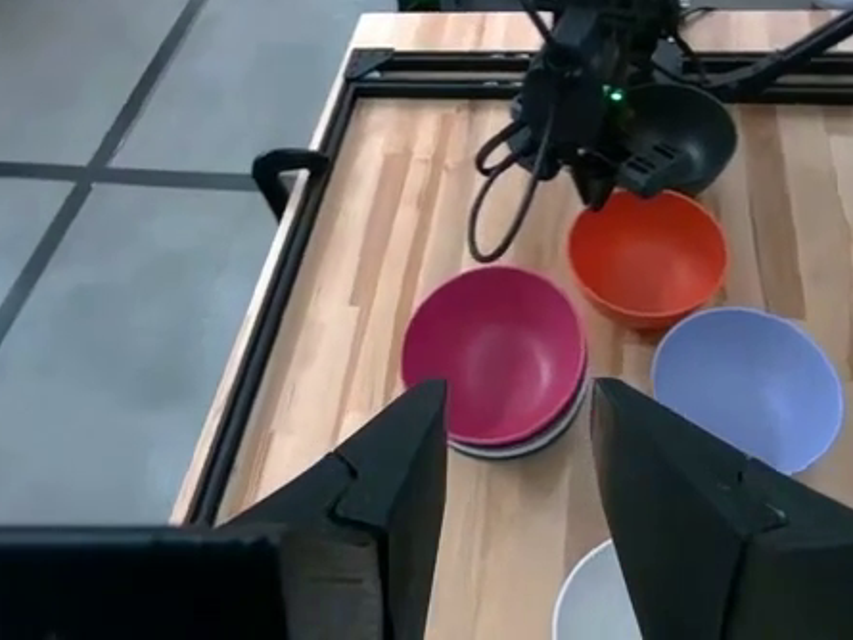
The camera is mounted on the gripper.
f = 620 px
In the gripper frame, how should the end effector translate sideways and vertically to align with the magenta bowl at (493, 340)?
Right: 0.6 cm, down: 16.7 cm

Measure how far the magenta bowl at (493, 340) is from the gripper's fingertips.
Roughly 44.6 cm

